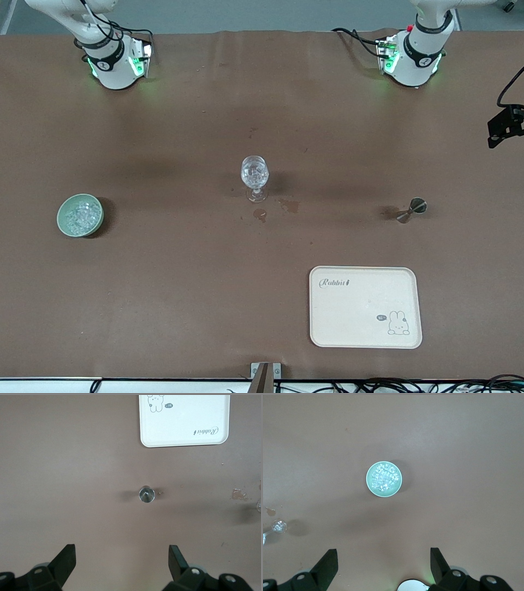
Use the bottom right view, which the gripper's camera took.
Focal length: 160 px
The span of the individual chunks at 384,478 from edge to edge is 9.1 cm.
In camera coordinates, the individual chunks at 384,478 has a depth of 61.0 cm.
